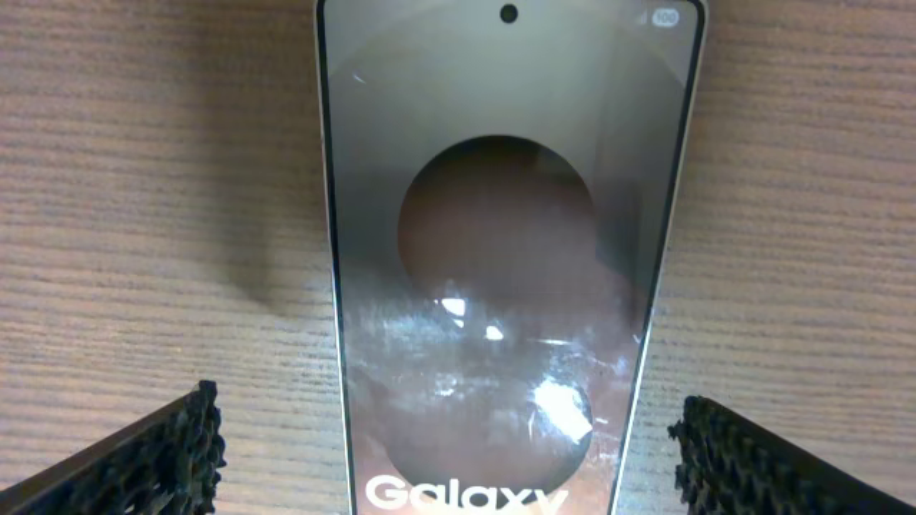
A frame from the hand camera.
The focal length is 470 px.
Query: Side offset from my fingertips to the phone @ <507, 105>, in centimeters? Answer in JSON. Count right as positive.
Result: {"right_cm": 1.0}
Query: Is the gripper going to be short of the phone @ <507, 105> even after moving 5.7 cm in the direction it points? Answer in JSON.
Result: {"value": false}
